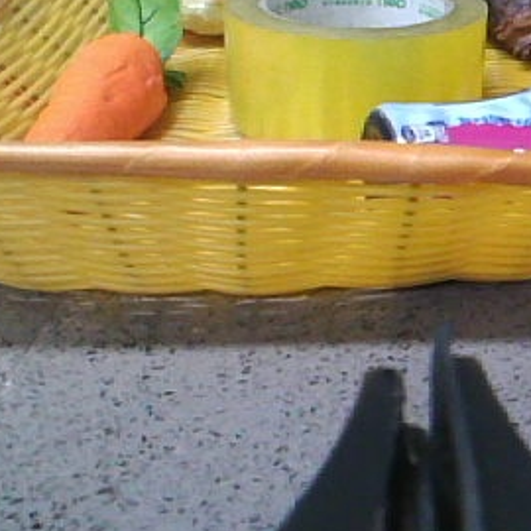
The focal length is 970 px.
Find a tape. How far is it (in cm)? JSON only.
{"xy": [323, 50], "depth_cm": 36.1}
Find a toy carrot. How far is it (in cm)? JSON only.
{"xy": [109, 97], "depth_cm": 37.0}
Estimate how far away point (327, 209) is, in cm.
25.9
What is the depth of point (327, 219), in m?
0.264
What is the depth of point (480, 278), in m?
0.298
